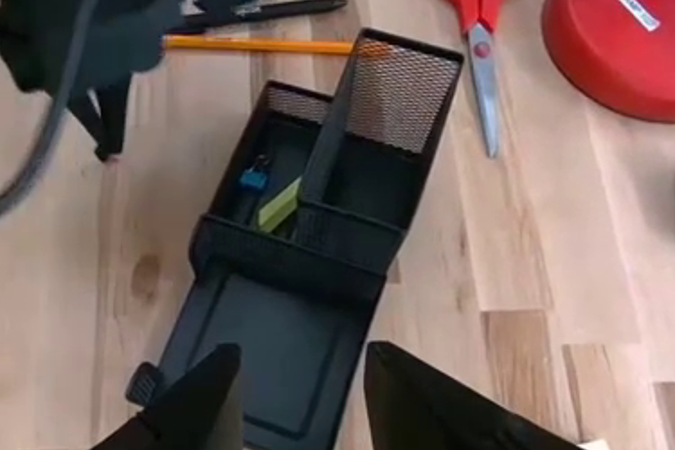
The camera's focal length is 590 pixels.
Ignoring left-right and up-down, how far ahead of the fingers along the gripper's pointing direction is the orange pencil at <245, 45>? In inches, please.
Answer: 13.5in
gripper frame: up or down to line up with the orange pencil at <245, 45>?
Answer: up
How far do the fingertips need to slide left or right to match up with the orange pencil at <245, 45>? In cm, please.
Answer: left 1.9cm
